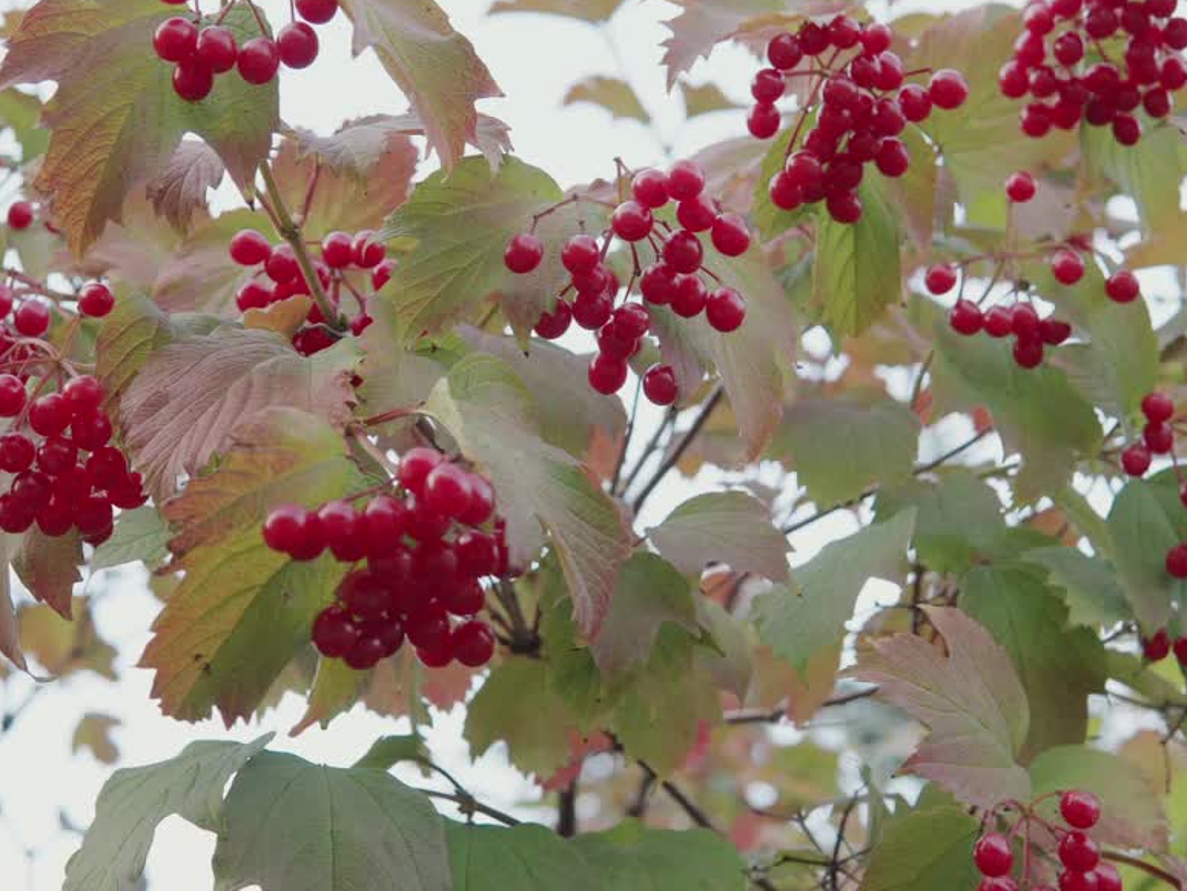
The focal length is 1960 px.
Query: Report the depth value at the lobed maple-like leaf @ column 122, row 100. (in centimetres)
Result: 43.4 cm
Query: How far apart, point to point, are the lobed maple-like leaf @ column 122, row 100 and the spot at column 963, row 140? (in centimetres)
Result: 27.2 cm
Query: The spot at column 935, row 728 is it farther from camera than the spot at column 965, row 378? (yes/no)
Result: no
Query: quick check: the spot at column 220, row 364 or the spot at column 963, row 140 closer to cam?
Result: the spot at column 220, row 364
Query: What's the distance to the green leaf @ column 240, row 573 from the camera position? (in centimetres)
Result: 42.3 cm
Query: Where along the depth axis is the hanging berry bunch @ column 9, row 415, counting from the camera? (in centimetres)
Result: 44.2 cm
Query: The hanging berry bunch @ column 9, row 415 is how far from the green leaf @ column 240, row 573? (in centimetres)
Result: 6.7 cm
